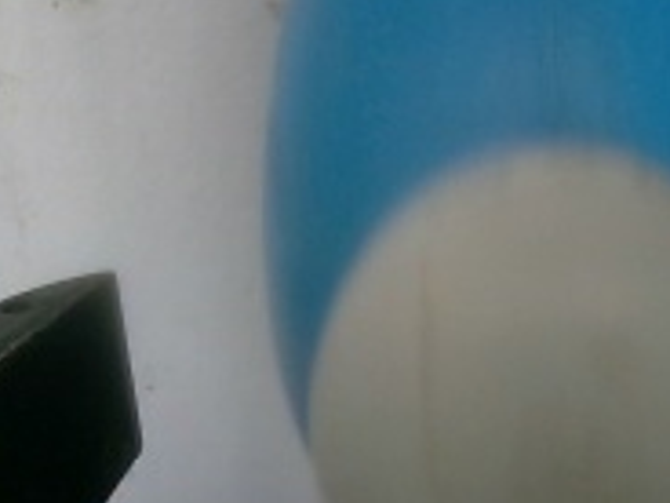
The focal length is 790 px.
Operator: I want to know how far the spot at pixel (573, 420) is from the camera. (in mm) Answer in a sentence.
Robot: The distance from the camera to the spot at pixel (573, 420) is 45 mm.
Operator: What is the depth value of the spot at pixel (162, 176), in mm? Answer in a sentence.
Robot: The spot at pixel (162, 176) lies at roughly 286 mm from the camera.
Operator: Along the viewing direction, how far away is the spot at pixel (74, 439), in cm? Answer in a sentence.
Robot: The spot at pixel (74, 439) appears at a camera distance of 10.9 cm.
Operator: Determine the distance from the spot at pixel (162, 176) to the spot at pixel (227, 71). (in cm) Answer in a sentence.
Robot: The distance from the spot at pixel (162, 176) to the spot at pixel (227, 71) is 4.4 cm.
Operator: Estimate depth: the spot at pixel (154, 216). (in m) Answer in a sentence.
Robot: The spot at pixel (154, 216) lies at roughly 0.290 m from the camera.
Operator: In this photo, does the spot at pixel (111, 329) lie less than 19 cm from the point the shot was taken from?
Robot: yes
